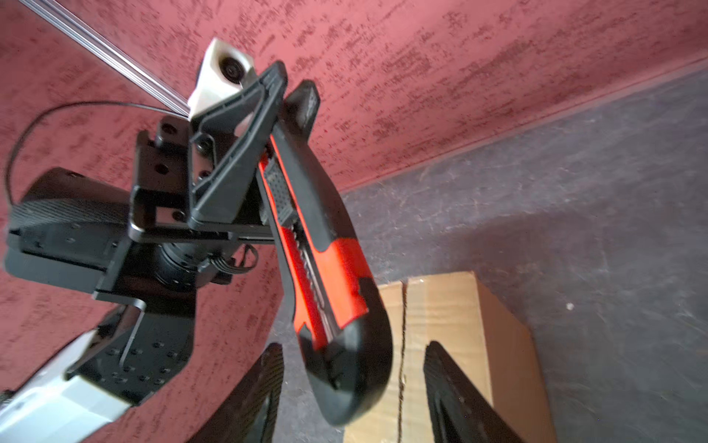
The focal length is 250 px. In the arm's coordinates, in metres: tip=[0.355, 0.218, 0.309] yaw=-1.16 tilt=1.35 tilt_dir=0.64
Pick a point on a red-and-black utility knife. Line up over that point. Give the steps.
Red-and-black utility knife: at (329, 277)
Going straight down, the gripper lands at: (346, 357)
Error right in the image ~ 0.019 m, after correcting for the viewing angle (in raw pixels, the point is left of the landing spot)
Error up in the image ~ 0.011 m
Image right, in the arm's axes = (cos(yaw), sin(yaw)) = (cos(-1.16), sin(-1.16)) = (0.399, -0.917)
Image up, in the arm's axes = (-sin(yaw), cos(yaw)) = (0.917, 0.399)
Move = error right * image right + error up * image up = 0.019 * (0.399, -0.917) + 0.011 * (0.917, 0.399) = (0.018, -0.013) m
Target = tip + move = (0.355, 0.218) + (0.018, -0.013) = (0.373, 0.205) m
Length of the move = sqrt(0.018**2 + (-0.013)**2) = 0.022 m
Lined up to begin with (within 0.02 m)? 0.022 >= 0.02, so no
